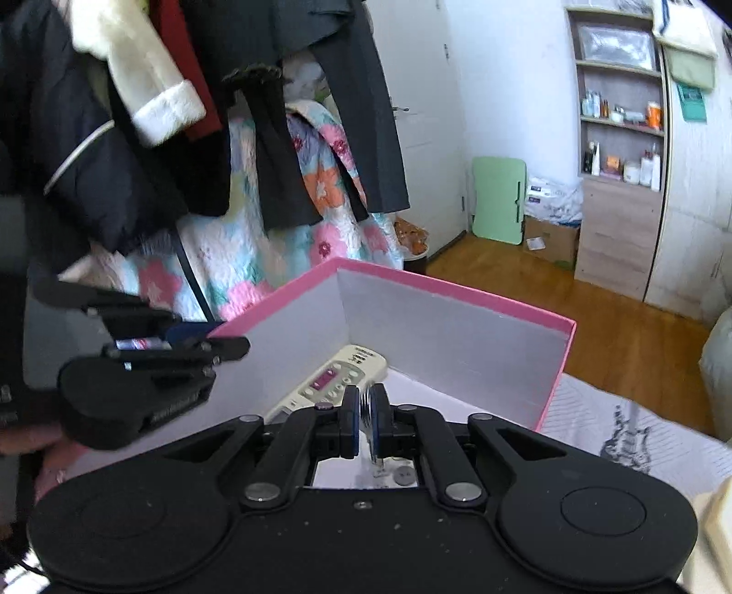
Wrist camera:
the point at (426, 524) / the point at (402, 130) distance (metres) = 1.87
closer one (the point at (426, 524), the point at (402, 130)) = point at (426, 524)
depth at the point at (400, 54) (metres) = 1.42
deeper of the point at (375, 343) and the point at (242, 547) = point at (375, 343)
the point at (555, 289) z distance from camera (metres) = 1.67
the point at (553, 310) depth estimate (metres) = 1.53
